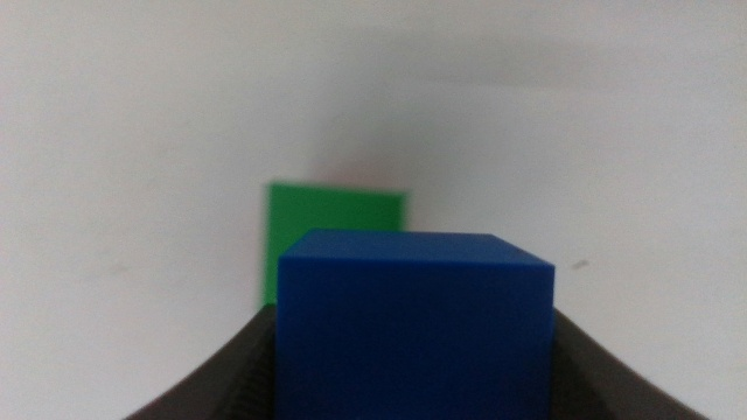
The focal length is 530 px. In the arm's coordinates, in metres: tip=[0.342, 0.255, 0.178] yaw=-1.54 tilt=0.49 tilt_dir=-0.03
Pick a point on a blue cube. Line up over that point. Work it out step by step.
Blue cube: at (413, 340)
Going straight down, the gripper lands at: (398, 355)
Gap right in the picture ≈ 0.001 m
Gap up in the picture ≈ 0.006 m
Picture right, in the arm's axes = (cos(yaw), sin(yaw)) = (cos(-1.54), sin(-1.54)) = (0.031, -1.000)
Picture up, in the arm's axes = (-sin(yaw), cos(yaw)) = (1.000, 0.031)
Move = gap right × picture right + gap up × picture up = 0.001 × (0.031, -1.000) + 0.006 × (1.000, 0.031) = (0.006, -0.001) m
Goal = tip + move = (0.342, 0.255) + (0.006, -0.001) = (0.348, 0.254) m
Distance to move = √(0.006² + (-0.001)²) = 0.006 m
Already lined up (within 0.02 m)? 0.006 < 0.02, so yes
